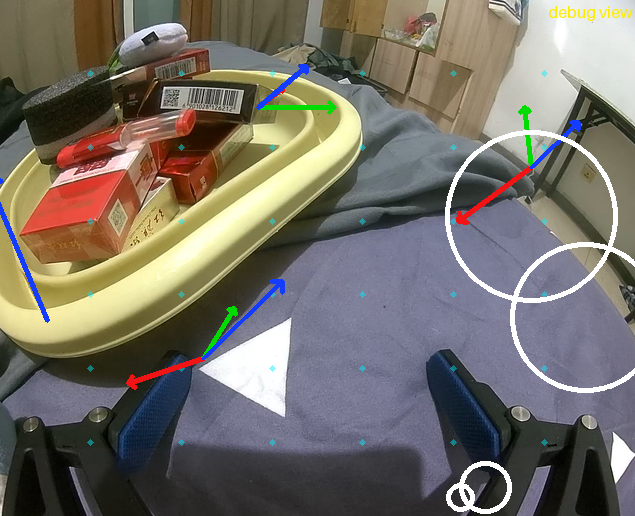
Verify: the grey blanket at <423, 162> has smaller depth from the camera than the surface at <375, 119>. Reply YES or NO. YES
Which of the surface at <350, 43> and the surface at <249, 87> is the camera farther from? The surface at <350, 43> is the farther one.
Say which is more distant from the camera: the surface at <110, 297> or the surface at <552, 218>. Looks like the surface at <552, 218>.
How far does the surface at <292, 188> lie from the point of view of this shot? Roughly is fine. Maybe 11 centimeters.
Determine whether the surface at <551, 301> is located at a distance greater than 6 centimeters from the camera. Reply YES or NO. YES
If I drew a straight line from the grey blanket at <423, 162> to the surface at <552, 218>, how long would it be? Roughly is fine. 139 centimeters or so.
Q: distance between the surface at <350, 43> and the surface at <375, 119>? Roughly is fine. Just about 198 centimeters.
